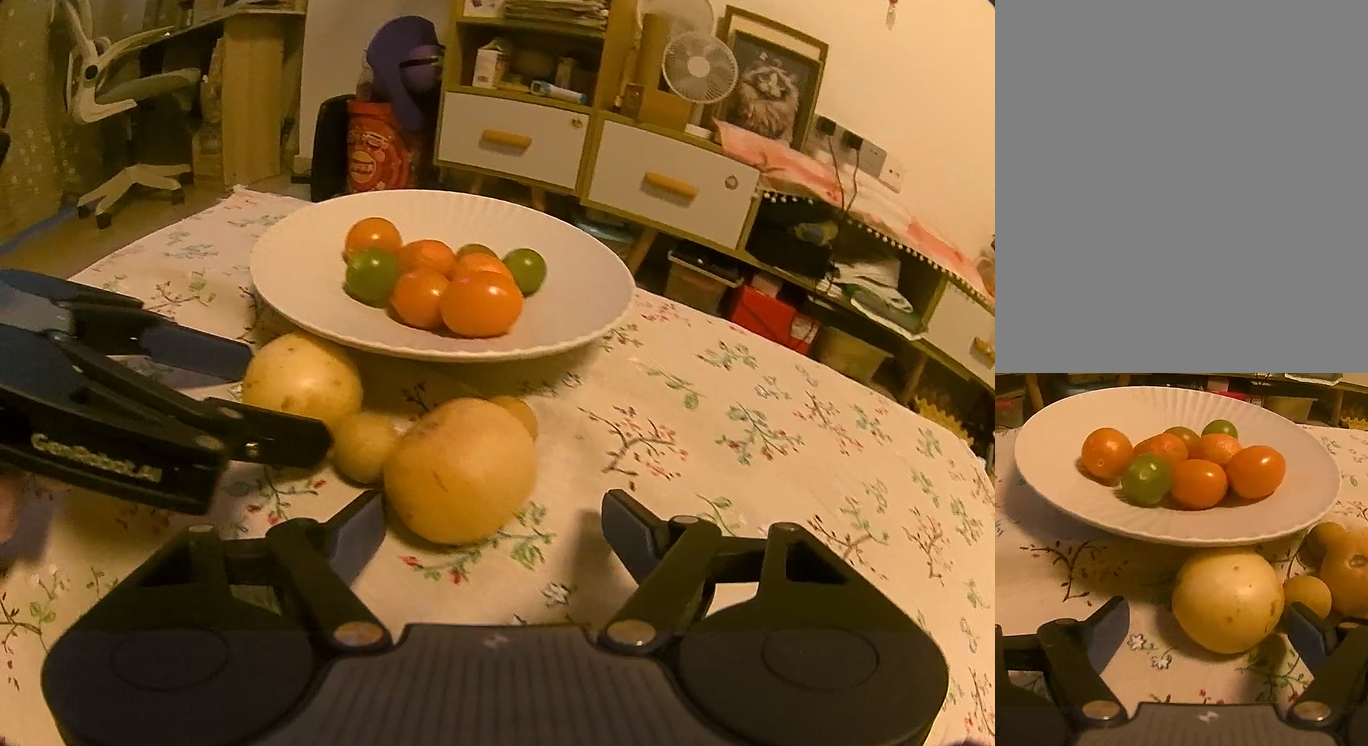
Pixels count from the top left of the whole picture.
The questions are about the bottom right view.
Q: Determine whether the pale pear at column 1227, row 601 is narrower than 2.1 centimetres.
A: No.
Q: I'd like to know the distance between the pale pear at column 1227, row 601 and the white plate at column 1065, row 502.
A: 8.5 centimetres.
